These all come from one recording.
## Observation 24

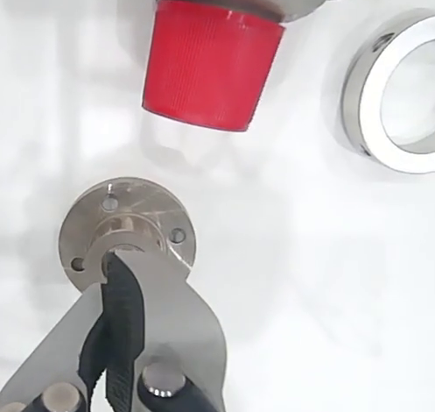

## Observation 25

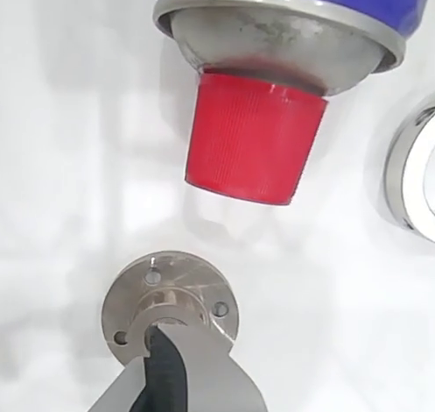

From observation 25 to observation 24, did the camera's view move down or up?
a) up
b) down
b

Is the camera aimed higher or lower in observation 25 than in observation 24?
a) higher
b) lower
a

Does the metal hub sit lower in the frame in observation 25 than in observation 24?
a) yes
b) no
a

